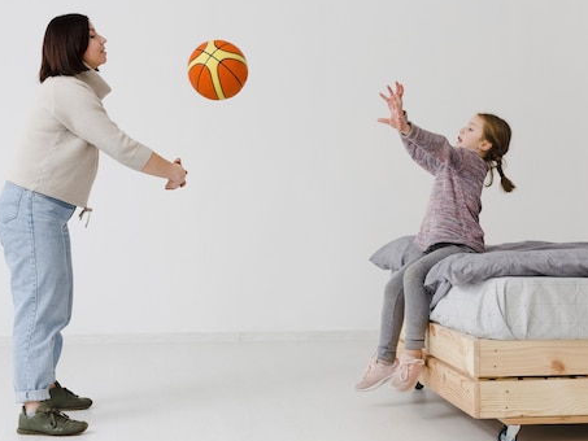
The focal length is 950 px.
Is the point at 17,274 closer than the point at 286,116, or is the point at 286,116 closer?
the point at 17,274

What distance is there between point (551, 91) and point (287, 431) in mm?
2971

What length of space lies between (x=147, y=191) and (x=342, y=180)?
96cm

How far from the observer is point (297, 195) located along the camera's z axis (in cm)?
472

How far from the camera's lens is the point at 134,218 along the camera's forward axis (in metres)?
4.57

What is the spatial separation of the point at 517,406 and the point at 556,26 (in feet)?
10.1

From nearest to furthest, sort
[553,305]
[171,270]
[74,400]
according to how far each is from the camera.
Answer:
[553,305] → [74,400] → [171,270]

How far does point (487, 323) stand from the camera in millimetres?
2408

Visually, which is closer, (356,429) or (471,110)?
(356,429)

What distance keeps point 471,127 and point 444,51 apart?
1.95 meters

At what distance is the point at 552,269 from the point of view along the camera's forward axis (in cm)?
243

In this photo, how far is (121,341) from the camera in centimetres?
452

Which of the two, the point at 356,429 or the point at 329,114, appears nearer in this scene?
the point at 356,429

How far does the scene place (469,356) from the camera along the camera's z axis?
2.45 m

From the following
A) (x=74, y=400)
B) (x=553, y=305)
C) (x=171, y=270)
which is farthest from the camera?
(x=171, y=270)

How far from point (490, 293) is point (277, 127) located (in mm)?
2449

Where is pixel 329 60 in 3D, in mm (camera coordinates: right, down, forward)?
(176, -803, 4747)

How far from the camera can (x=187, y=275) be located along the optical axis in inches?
182

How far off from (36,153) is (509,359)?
1.40m

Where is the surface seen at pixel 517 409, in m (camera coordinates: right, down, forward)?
(0.57, 0.48, 2.40)

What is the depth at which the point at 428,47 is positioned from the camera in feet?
15.9

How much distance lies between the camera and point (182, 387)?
337 cm

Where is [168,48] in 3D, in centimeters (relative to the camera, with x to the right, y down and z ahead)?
(-61, -83, 460)
